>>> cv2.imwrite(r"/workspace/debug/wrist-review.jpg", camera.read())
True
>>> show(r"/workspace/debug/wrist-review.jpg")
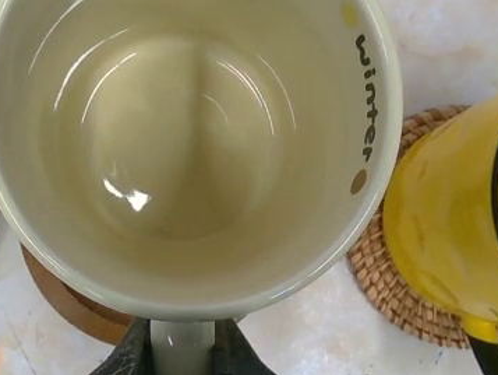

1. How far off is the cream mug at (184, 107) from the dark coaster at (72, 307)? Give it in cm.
11.1 centimeters
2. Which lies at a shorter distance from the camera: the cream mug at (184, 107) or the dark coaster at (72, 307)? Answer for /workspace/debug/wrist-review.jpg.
the cream mug
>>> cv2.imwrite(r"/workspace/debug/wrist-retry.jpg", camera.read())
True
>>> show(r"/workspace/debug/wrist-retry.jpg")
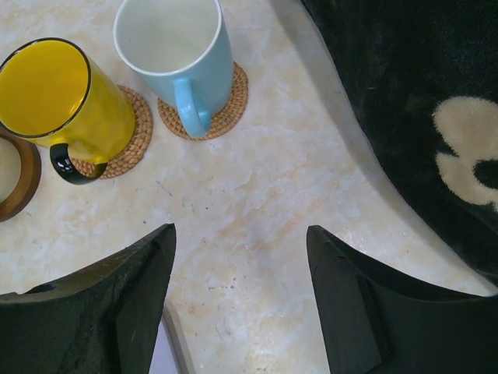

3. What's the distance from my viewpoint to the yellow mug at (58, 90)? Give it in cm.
29.5 centimeters
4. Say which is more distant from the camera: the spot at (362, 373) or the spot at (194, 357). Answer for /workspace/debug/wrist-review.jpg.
the spot at (362, 373)
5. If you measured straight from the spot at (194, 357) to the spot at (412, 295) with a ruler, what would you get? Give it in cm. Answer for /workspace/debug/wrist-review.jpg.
15.2 centimeters
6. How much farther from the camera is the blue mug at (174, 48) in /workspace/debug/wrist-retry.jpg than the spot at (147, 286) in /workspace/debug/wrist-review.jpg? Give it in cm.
18.2 centimeters
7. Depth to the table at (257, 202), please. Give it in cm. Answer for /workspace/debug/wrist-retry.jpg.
29.7 centimeters
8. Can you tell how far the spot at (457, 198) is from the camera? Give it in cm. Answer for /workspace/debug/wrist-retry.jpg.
21.2 centimeters
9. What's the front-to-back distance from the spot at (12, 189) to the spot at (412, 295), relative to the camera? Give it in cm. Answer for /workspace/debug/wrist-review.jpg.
14.7 centimeters
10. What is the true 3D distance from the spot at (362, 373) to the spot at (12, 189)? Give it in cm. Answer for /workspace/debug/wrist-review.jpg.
18.8 centimeters
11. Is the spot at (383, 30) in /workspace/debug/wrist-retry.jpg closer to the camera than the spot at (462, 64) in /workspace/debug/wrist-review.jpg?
yes
